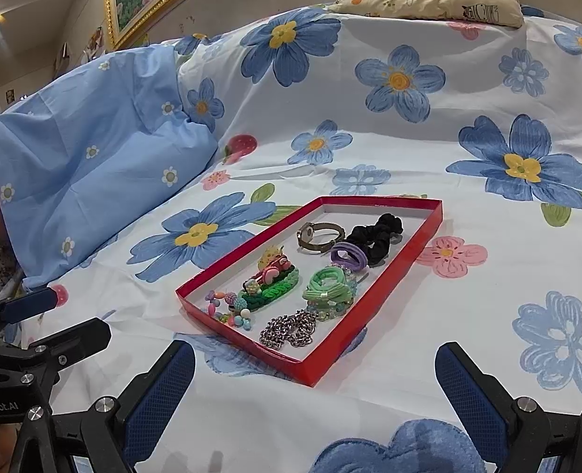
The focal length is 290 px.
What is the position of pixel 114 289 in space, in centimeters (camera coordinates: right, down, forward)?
(-27.9, 7.6, 39.0)

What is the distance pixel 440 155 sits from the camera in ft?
1.581

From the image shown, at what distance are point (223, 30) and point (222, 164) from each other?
600 millimetres

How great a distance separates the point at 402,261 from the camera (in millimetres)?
262

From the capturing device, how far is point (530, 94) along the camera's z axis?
37.2 cm

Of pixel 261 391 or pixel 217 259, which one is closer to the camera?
pixel 261 391

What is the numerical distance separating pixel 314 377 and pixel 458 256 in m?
0.200

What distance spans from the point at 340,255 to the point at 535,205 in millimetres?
288

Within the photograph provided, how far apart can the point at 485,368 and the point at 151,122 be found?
0.979 metres

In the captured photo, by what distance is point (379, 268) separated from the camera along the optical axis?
0.294 metres

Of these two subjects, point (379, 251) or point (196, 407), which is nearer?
point (196, 407)

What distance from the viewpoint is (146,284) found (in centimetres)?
38.2

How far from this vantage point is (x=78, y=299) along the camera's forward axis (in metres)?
0.388

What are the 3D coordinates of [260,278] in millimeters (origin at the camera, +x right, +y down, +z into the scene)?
(-33, 45, 309)

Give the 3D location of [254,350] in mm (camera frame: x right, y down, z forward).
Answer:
(-30, 89, 215)

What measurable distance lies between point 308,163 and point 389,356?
0.474 metres

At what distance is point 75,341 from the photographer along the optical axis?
11.3 centimetres

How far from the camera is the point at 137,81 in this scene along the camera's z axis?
0.769 metres

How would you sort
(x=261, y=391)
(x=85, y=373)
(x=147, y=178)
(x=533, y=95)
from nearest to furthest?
1. (x=261, y=391)
2. (x=85, y=373)
3. (x=533, y=95)
4. (x=147, y=178)

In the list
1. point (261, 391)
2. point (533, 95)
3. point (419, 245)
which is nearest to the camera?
point (261, 391)

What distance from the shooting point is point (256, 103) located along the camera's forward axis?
0.681 metres

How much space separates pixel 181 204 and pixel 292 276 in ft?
1.426

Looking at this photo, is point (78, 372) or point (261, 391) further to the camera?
point (78, 372)
